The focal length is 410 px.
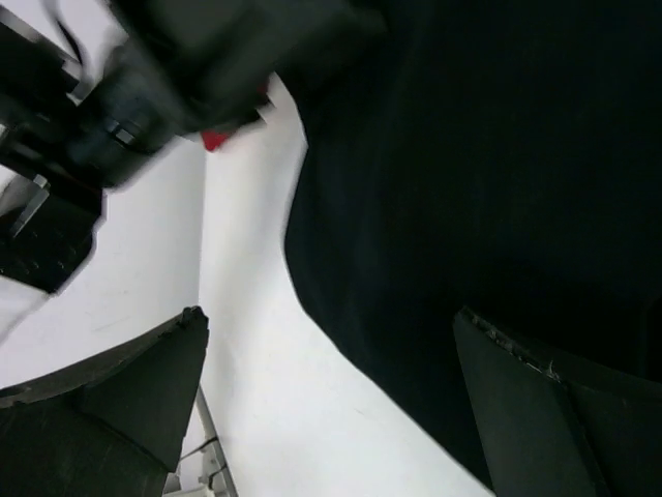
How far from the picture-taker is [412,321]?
0.632 ft

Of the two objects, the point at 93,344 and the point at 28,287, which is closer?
the point at 28,287

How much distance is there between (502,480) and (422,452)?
0.119 m

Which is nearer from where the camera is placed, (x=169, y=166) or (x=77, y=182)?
(x=77, y=182)

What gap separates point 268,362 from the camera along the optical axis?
1.403 feet

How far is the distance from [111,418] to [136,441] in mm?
14

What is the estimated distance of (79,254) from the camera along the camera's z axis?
0.263m

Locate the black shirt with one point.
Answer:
(497, 186)

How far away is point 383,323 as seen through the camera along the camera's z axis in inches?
8.18

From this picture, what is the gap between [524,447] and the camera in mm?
95

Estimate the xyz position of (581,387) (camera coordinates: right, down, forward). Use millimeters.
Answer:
(45, 25, 74)

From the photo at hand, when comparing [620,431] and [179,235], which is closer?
[620,431]

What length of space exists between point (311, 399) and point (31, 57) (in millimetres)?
291

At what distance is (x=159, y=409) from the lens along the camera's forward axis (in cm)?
10.6

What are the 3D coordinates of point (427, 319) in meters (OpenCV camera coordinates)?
(0.042, 0.031, 0.185)

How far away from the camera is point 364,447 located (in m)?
0.267

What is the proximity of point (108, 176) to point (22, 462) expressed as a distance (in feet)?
0.757

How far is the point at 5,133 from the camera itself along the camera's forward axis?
22.5 centimetres
